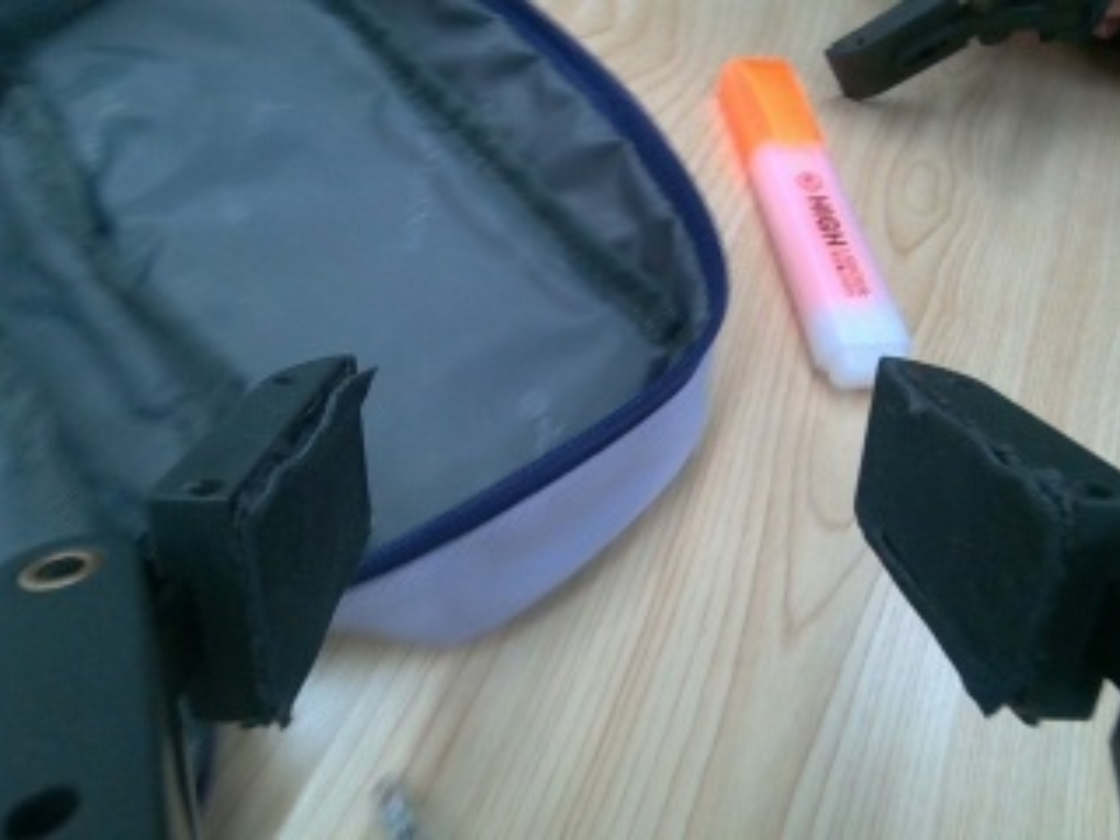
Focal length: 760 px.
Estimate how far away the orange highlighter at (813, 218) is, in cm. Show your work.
Real size: about 2.4 cm
Edges: (772, 235), (850, 204)
Size in the image = sqrt((850 - 772)^2 + (235 - 204)^2) = 84 px
Distance = focal length * real size / size in the image = 760 * 2.4 / 84 = 21.7 cm
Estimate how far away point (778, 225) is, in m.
0.220
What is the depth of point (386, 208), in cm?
20.3
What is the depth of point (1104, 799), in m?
0.163
